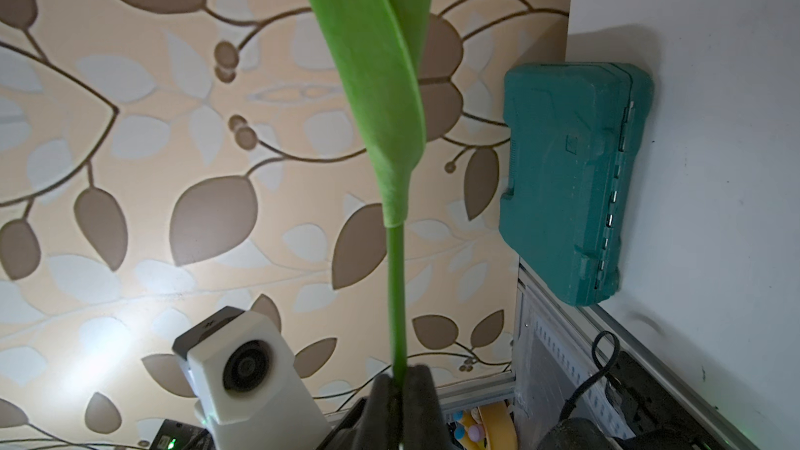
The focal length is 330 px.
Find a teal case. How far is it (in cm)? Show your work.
Position in the image: (574, 107)
Edges: (570, 304), (580, 63)
Span in the image = sqrt((580 - 570)^2 + (304 - 63)^2) = 241 px
True span: about 23.8 cm
Distance = focal length * true span / span in the image = 330 * 23.8 / 241 = 32.6 cm
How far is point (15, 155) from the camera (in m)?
0.38
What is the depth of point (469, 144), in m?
0.49
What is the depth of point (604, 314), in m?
0.40
